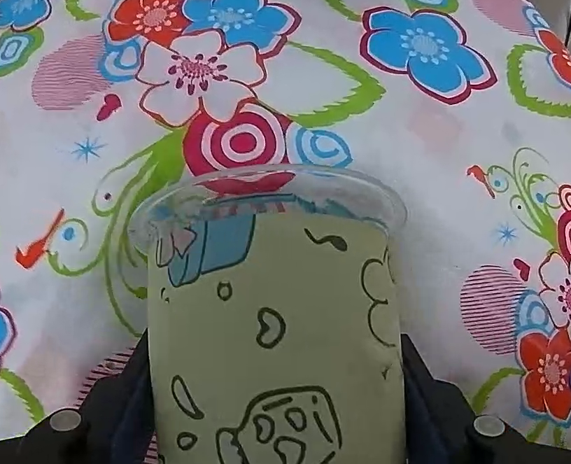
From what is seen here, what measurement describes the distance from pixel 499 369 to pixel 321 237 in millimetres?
111

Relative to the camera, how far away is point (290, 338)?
80 mm

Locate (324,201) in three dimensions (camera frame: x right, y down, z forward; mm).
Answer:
(16, -13, 178)

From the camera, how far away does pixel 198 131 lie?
194 millimetres

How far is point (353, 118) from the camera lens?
200 mm

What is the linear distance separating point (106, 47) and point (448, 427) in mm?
251

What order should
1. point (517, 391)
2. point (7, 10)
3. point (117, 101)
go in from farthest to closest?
point (7, 10), point (117, 101), point (517, 391)

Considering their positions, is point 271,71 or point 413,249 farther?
point 271,71

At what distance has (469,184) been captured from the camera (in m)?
0.185

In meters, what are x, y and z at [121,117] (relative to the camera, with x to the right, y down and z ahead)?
(-0.081, -0.057, 0.198)

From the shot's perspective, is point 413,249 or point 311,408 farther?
point 413,249

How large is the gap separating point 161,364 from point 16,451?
39mm

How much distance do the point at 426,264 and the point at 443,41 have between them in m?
0.150

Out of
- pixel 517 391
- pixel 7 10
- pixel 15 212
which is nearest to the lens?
pixel 517 391

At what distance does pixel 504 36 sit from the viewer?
0.241 metres

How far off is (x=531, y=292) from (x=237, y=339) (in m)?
0.141

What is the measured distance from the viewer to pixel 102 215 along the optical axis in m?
0.173

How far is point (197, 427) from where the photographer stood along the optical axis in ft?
0.258

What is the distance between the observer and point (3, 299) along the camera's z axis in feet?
0.507

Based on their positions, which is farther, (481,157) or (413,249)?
(481,157)

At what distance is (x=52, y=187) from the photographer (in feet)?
0.588

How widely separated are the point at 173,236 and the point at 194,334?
2.3cm

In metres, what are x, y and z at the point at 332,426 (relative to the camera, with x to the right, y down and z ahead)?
(0.009, 0.037, 0.076)
